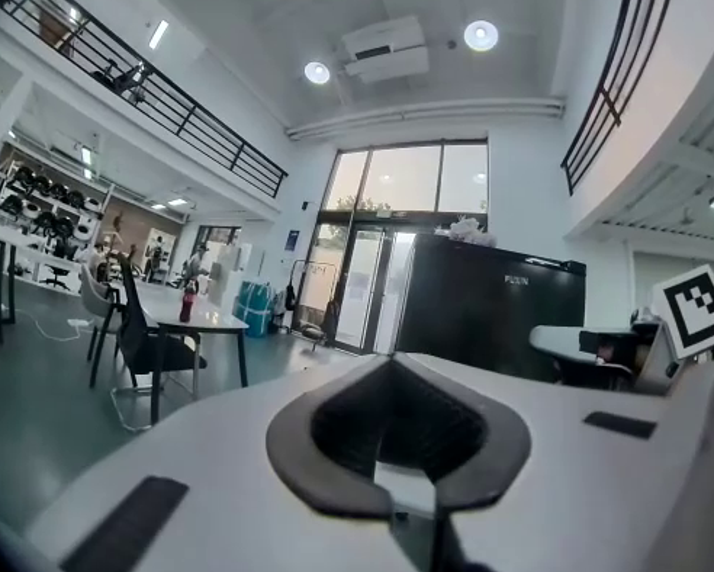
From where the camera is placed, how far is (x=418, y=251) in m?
0.413

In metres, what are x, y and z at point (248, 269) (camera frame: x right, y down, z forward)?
(-2.374, -0.313, 4.663)

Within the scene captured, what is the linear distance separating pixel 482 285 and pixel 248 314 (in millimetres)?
4002

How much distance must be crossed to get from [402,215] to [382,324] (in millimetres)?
2032

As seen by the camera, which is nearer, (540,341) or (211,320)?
(540,341)

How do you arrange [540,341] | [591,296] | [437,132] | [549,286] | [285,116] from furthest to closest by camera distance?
[285,116], [437,132], [591,296], [549,286], [540,341]

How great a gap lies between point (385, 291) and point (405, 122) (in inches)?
138.48

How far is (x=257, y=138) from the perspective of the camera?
4122mm

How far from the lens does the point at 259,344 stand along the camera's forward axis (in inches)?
135.44

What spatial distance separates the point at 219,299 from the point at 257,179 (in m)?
2.774

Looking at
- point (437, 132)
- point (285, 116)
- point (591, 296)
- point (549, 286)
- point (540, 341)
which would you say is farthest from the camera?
point (285, 116)

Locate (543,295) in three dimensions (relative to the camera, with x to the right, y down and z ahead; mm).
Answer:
(371, 33, 350)

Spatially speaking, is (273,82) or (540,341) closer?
(540,341)

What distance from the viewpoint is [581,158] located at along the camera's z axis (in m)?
1.730

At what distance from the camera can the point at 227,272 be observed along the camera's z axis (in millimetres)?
4694

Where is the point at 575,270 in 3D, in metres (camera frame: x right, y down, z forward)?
(0.471, -0.014, 0.339)

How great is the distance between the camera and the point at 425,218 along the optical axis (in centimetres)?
366.1

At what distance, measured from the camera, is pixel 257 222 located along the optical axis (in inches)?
204.38

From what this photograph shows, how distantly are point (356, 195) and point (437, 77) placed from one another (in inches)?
123.00

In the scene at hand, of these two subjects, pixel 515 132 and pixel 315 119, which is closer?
pixel 515 132

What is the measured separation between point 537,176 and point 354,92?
443.3cm

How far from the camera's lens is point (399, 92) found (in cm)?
362.0

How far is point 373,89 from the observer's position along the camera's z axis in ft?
12.374
